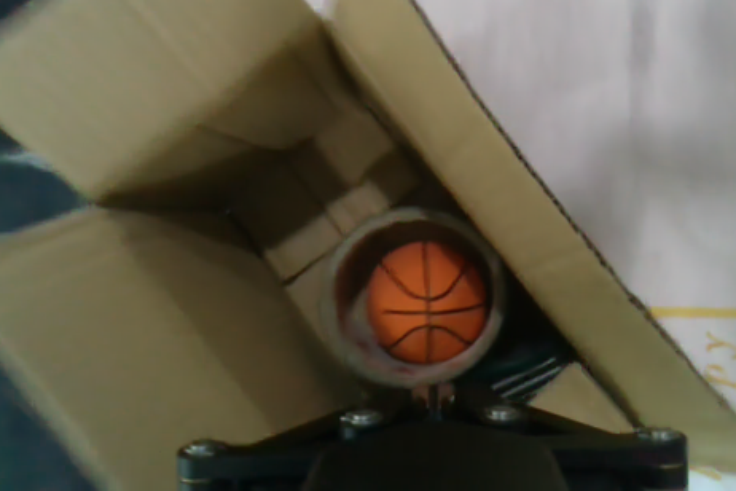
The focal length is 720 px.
The estimated width of the orange ball seen at [426, 289] is 5.5 cm.
